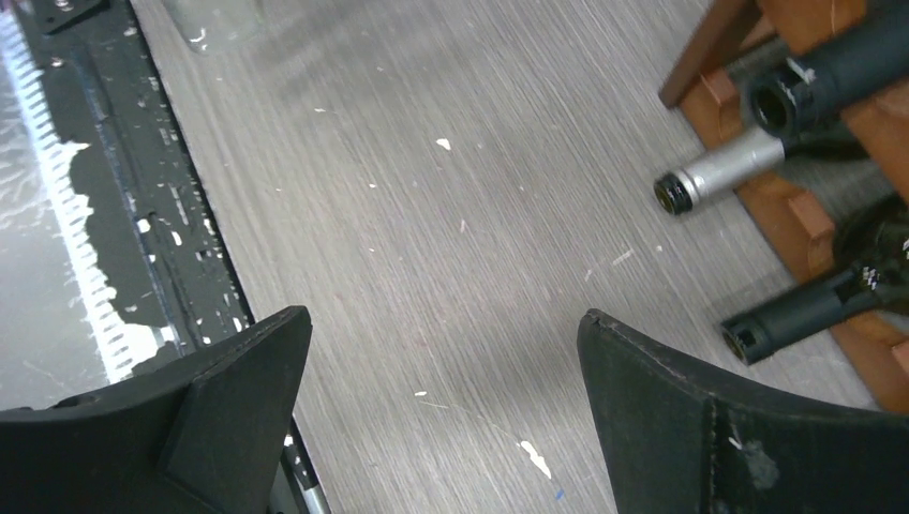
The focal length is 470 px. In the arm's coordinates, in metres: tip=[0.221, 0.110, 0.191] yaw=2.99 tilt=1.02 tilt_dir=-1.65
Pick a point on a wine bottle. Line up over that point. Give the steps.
Wine bottle: pixel (824, 79)
Going straight down, the gripper lands at: (475, 325)
Error right in the image ~ 0.137 m
Error up in the image ~ 0.086 m
Image right, in the arm's axes = (cos(yaw), sin(yaw)) = (cos(2.99), sin(2.99)) = (-0.989, 0.151)
Image up, in the arm's axes = (-sin(yaw), cos(yaw)) = (-0.151, -0.989)
Move = error right * image right + error up * image up = 0.137 * (-0.989, 0.151) + 0.086 * (-0.151, -0.989) = (-0.148, -0.064) m
Goal = tip + move = (0.221, 0.110) + (-0.148, -0.064) = (0.073, 0.046) m
Length of the move = sqrt((-0.148)**2 + (-0.064)**2) = 0.161 m
Lined up to begin with (within 0.02 m)? 0.161 >= 0.02, so no
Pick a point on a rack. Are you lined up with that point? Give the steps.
Rack: pixel (740, 34)
Going straight down, the gripper lands at: (475, 325)
Error right in the image ~ 0.146 m
Error up in the image ~ 0.149 m
Image right, in the arm's axes = (cos(yaw), sin(yaw)) = (cos(2.99), sin(2.99)) = (-0.989, 0.151)
Image up, in the arm's axes = (-sin(yaw), cos(yaw)) = (-0.151, -0.989)
Move = error right * image right + error up * image up = 0.146 * (-0.989, 0.151) + 0.149 * (-0.151, -0.989) = (-0.167, -0.125) m
Goal = tip + move = (0.221, 0.110) + (-0.167, -0.125) = (0.054, -0.015) m
Length of the move = sqrt((-0.167)**2 + (-0.125)**2) = 0.209 m
Lined up (within 0.02 m)? 0.209 >= 0.02, so no
